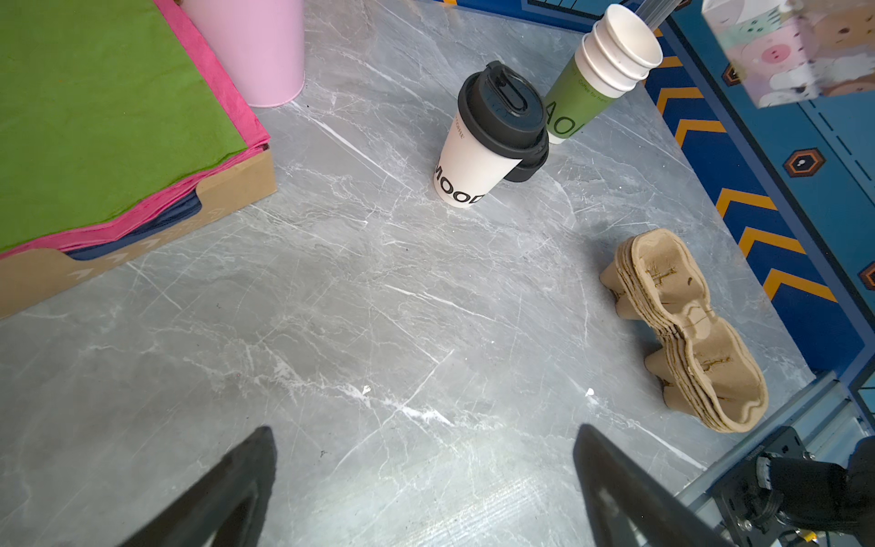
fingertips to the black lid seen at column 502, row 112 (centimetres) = 25.1
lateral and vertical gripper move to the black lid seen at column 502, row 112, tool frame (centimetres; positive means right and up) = [6.9, 8.1]
